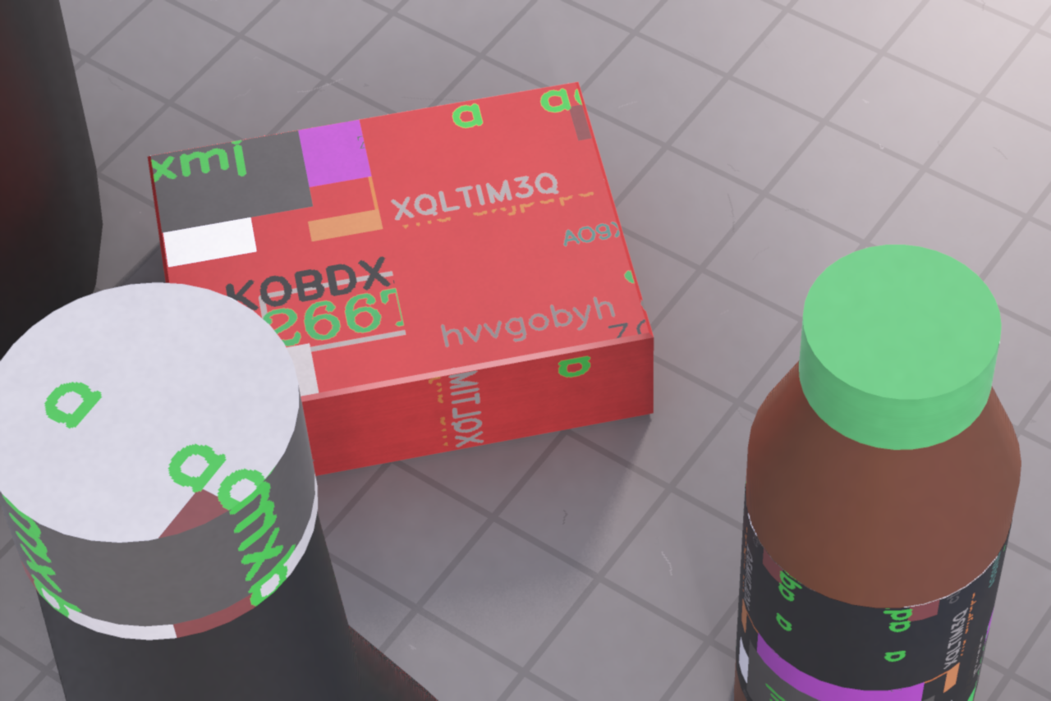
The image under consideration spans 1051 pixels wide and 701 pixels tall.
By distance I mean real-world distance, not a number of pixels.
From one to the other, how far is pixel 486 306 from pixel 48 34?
0.102m

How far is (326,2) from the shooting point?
592mm

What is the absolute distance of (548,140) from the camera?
52.6 centimetres

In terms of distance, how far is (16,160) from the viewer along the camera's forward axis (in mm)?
480

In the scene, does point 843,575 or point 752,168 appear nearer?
point 843,575

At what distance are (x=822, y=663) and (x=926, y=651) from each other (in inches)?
0.70

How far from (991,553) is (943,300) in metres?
0.048

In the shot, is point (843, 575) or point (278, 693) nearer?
point (278, 693)

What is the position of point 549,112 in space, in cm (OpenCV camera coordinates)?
(0.5, -5.1, 53.1)

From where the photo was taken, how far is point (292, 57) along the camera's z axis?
22.90 inches

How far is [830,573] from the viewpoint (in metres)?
0.401

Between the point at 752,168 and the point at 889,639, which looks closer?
the point at 889,639

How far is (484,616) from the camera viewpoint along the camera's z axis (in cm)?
48.8

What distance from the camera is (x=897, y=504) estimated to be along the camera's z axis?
389 mm

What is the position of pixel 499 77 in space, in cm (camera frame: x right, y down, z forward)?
(-0.6, -6.3, 57.5)

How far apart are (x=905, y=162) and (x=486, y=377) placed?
0.393 feet

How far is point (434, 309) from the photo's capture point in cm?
50.0

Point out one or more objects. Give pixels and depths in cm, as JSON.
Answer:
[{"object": "box", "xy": [424, 272], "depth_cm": 50.6}]
